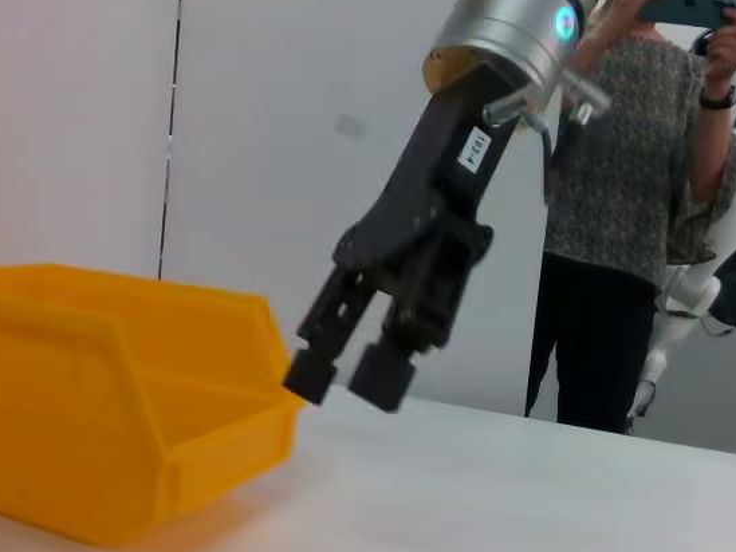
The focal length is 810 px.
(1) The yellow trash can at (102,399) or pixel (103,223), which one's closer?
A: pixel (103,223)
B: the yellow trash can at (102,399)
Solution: B
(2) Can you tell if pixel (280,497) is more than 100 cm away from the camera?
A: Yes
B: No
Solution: B
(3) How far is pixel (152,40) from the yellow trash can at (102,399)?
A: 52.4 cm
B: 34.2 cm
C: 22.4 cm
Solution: A
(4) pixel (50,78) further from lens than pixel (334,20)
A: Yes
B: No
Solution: B
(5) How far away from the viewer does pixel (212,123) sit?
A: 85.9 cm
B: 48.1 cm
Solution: A
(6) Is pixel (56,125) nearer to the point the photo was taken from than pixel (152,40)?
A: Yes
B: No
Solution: A
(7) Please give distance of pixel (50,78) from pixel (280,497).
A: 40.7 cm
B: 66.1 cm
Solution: A
